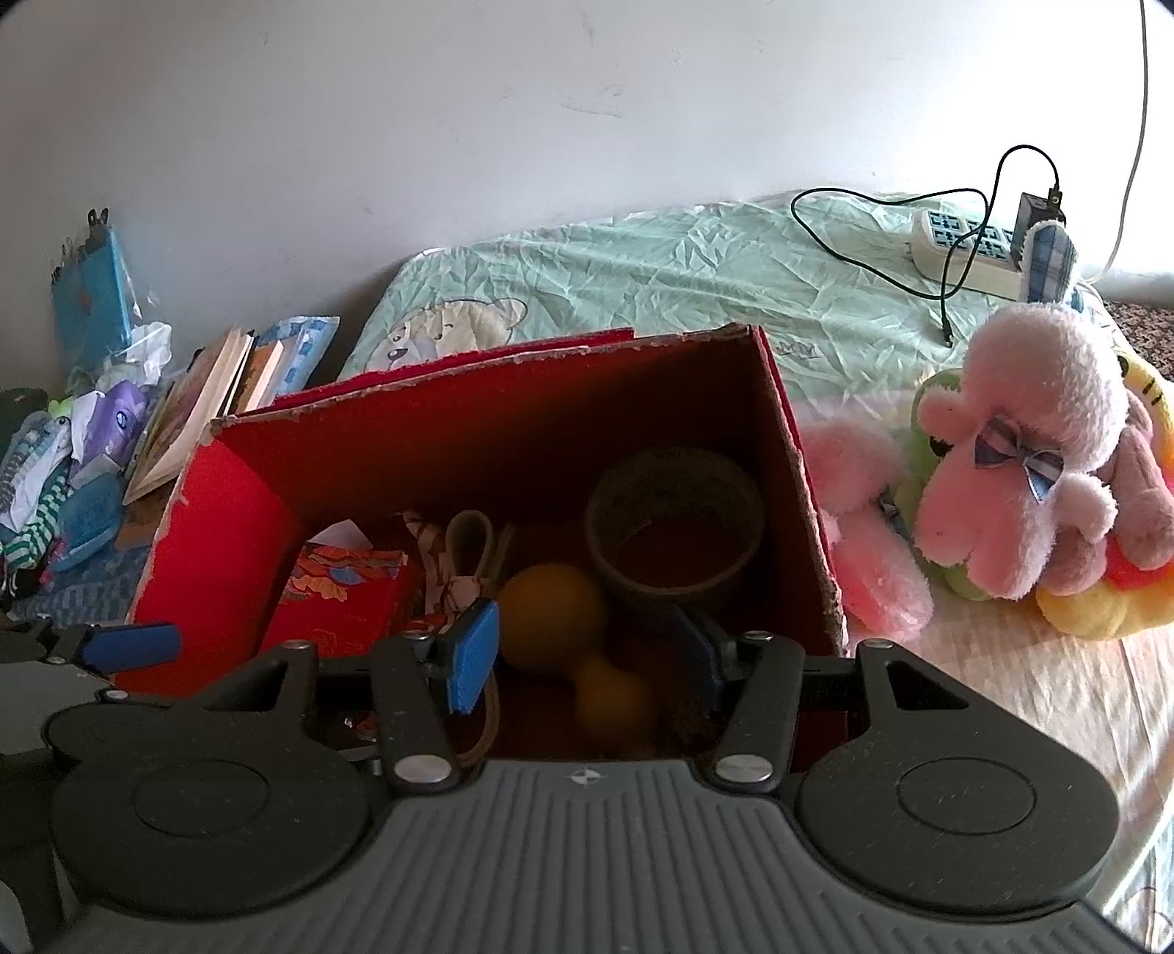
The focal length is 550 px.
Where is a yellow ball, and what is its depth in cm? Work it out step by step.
Pixel: (552, 607)
Endpoints: (552, 563), (552, 674)
Apparent span = 674 - 563 = 111 px
Actual span ≈ 5.1 cm
Distance from the camera = focal length · actual span / apparent span = 550 · 5.1 / 111 = 25.3 cm
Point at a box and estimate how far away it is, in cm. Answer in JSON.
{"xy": [511, 432], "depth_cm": 25.7}
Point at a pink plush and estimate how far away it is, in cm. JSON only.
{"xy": [1037, 369], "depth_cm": 14.5}
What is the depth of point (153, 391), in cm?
59.7
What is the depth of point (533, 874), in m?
0.041
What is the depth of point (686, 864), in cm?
4.2
